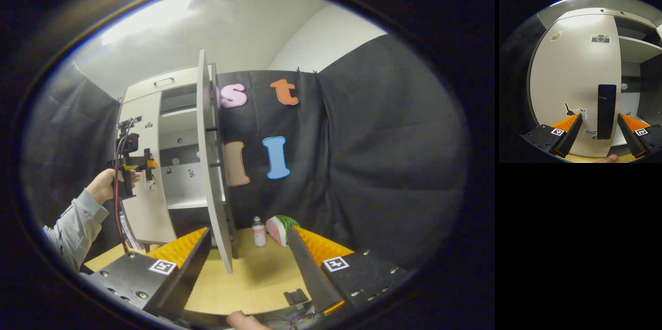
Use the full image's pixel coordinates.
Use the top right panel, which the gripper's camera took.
| the cat sticker at [575, 111] depth (from camera) | 0.146 m. |
| distance from camera to the dark handle at [606, 111] | 0.125 m. |
| pixel [648, 68] → the cat sticker at [575, 111] length | 0.417 m. |
| depth at pixel [608, 69] | 0.133 m. |
| measured depth of pixel [645, 50] | 0.164 m. |
